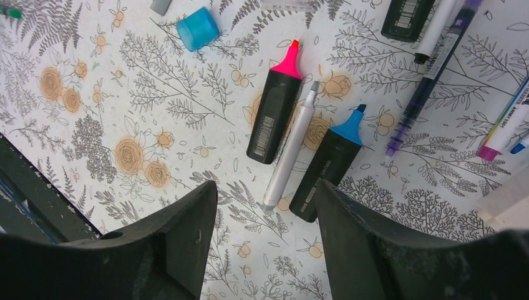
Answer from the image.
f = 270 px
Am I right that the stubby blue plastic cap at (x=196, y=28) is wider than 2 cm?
Yes.
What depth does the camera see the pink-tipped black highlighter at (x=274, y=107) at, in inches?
Approximately 8.4 in.
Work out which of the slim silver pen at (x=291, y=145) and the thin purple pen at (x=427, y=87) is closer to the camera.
The thin purple pen.
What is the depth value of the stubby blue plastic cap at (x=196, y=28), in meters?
Approximately 0.232 m.
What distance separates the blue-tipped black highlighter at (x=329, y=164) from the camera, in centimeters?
Approximately 20.1 cm.
